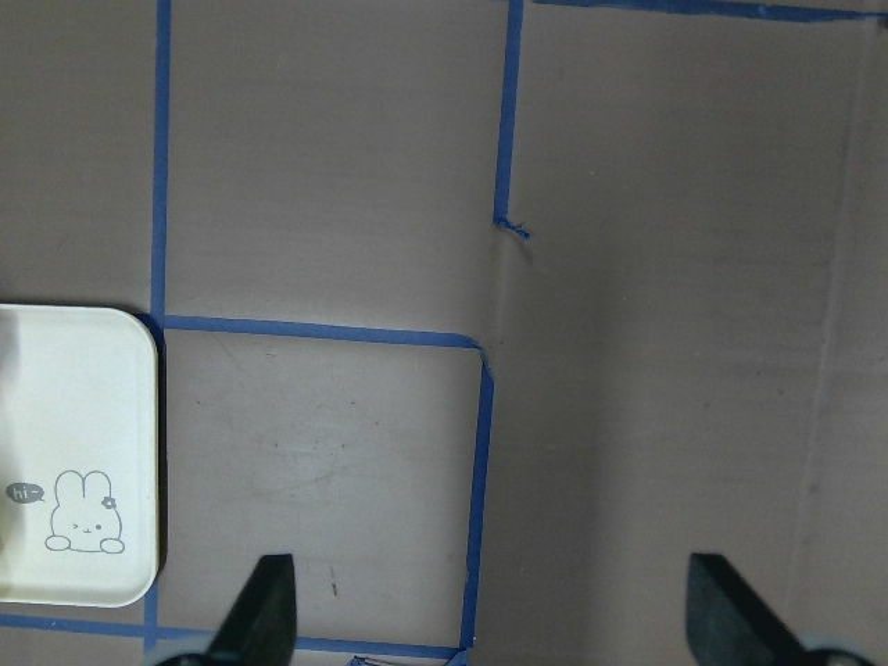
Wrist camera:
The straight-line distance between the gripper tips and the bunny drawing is 43.1 centimetres.
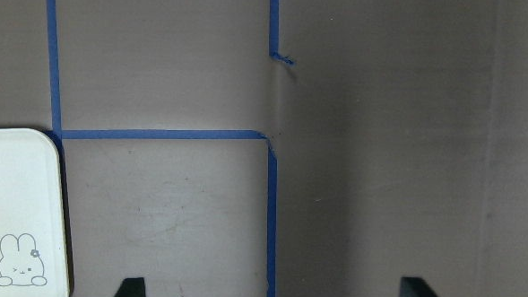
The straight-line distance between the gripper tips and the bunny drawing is 43.0 centimetres.
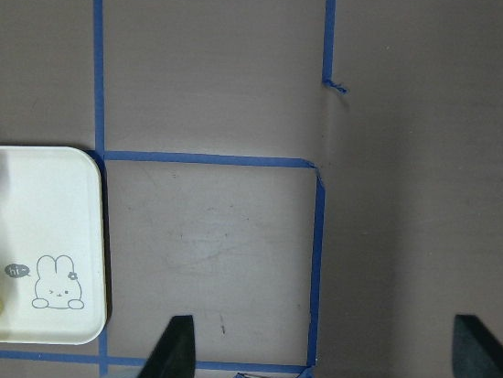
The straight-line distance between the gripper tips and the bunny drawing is 42.9 centimetres.
